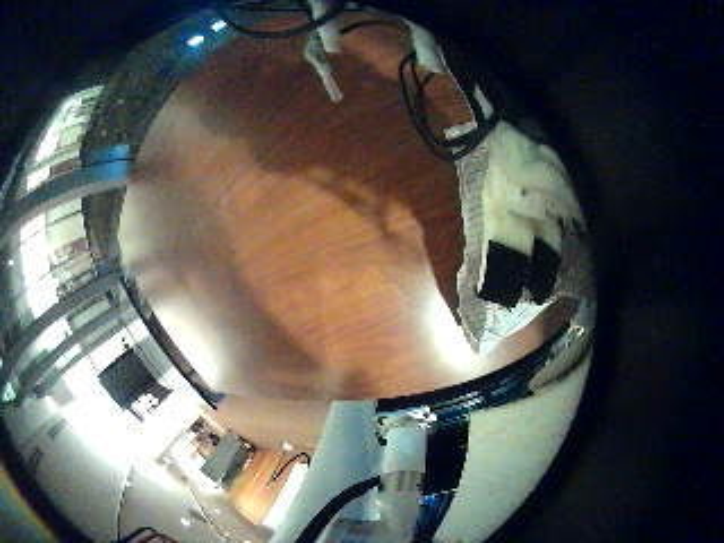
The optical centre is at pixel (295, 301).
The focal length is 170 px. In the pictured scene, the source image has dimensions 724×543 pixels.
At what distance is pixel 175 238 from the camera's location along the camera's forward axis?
23.8 cm

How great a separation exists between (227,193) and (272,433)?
3.71 metres

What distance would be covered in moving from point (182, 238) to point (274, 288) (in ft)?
0.59

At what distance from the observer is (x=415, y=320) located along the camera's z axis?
0.493 feet

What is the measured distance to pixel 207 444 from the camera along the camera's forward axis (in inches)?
191.43

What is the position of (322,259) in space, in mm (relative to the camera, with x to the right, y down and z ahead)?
(27, -42, 163)

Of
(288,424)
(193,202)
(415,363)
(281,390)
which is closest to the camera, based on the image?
(415,363)

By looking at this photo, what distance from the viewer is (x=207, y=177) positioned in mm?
166

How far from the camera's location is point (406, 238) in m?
0.12

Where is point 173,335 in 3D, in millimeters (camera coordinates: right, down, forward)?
(-360, 104, 431)

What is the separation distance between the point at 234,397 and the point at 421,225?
309.0 centimetres

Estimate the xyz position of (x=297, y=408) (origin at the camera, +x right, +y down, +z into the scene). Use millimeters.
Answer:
(35, 1292, 1825)

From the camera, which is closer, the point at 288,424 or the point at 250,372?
the point at 250,372

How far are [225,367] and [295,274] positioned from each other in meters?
0.31

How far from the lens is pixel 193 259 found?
240 mm

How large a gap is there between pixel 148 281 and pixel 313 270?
1.464 ft

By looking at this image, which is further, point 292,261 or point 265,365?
point 265,365

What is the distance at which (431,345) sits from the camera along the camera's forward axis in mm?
153

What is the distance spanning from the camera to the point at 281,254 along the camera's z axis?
178mm

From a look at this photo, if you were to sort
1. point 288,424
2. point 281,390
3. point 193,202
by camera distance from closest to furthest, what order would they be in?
point 193,202
point 281,390
point 288,424

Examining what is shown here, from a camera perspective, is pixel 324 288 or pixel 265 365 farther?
pixel 265 365

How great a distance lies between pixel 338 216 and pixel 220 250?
6.09 inches

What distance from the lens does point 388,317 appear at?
162 mm
